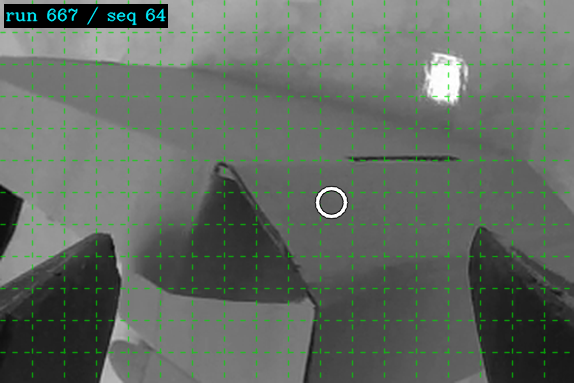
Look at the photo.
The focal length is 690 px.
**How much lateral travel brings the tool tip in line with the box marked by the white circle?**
right: 0.008m

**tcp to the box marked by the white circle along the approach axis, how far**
0.016m

